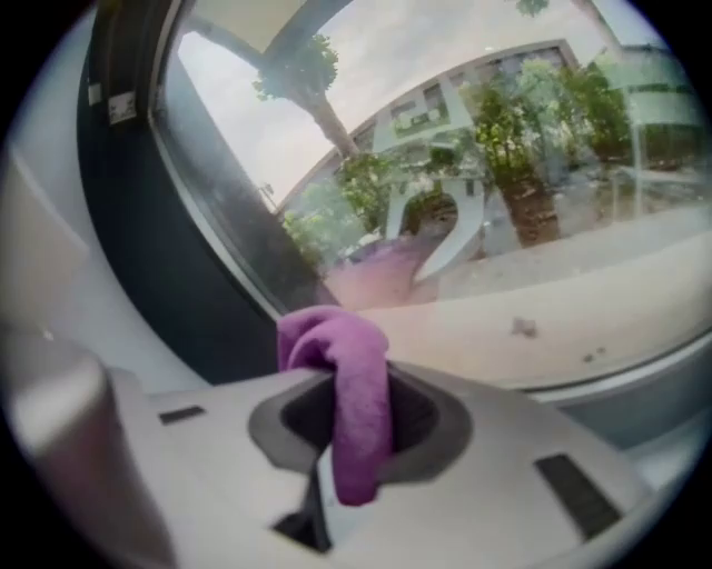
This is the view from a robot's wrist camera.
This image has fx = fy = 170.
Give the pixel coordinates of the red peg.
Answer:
Not in frame.
